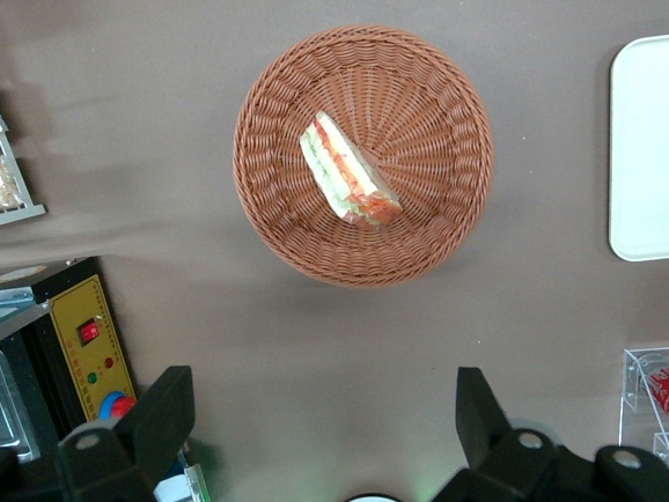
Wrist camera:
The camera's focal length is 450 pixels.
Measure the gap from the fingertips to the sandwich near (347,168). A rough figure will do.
Roughly 315 millimeters
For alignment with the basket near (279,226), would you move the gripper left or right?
Left
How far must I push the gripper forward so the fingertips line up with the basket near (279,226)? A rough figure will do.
Roughly 388 millimeters
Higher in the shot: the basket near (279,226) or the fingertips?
The basket near (279,226)
